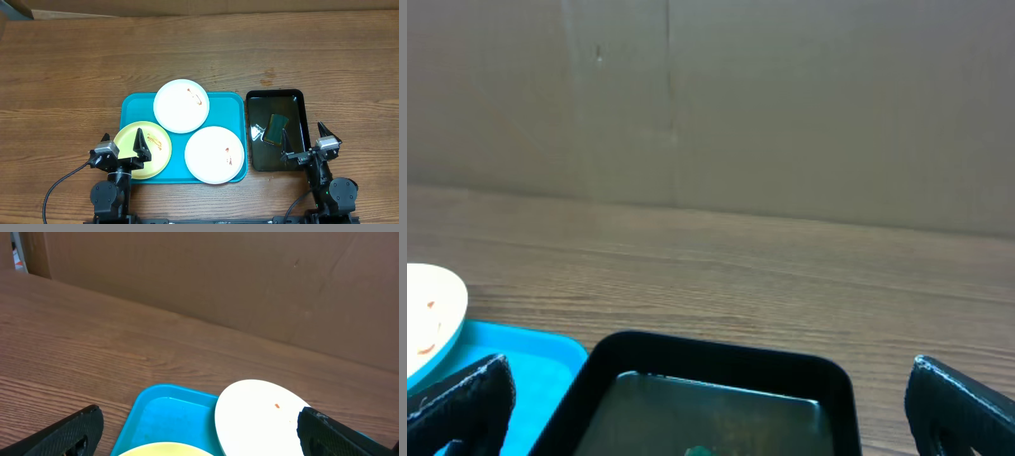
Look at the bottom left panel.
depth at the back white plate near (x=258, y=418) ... 31.7 cm.
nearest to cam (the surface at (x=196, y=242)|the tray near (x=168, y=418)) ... The tray near (x=168, y=418).
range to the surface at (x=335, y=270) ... 52.1 cm.
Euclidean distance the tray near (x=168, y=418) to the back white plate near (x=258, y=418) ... 14.1 cm.
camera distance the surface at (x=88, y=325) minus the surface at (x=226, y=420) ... 14.2 cm.
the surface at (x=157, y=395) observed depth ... 31.0 cm.
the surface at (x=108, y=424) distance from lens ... 25.7 cm.
